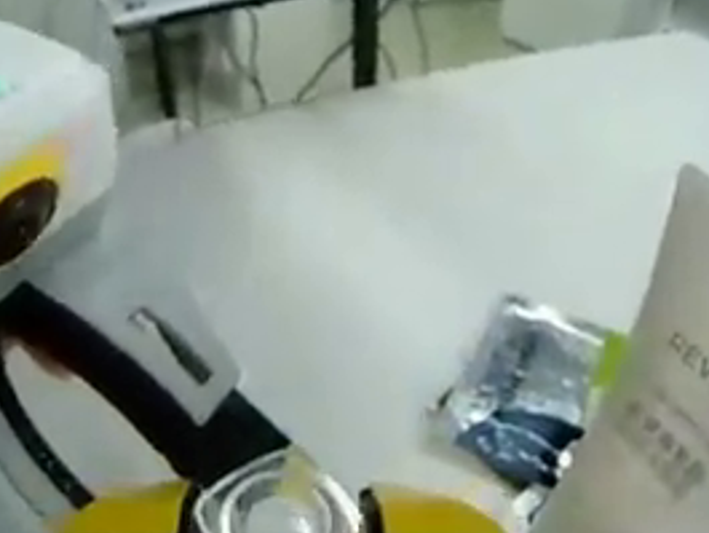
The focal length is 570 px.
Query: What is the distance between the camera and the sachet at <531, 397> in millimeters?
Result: 268 millimetres
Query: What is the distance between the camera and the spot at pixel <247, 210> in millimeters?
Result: 395 millimetres
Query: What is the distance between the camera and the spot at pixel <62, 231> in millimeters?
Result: 120 millimetres
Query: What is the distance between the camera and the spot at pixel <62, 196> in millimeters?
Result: 100 millimetres
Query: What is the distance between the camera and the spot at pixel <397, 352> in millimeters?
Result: 299 millimetres
